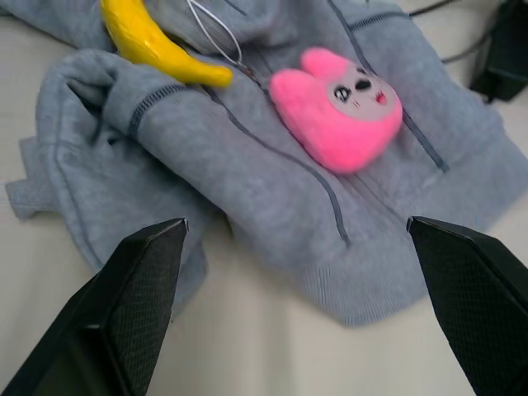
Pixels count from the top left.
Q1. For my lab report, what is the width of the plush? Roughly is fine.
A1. 9 cm.

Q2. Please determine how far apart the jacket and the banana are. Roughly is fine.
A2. 13 cm.

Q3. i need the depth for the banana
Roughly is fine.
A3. 21 cm.

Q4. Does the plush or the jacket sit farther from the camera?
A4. The plush.

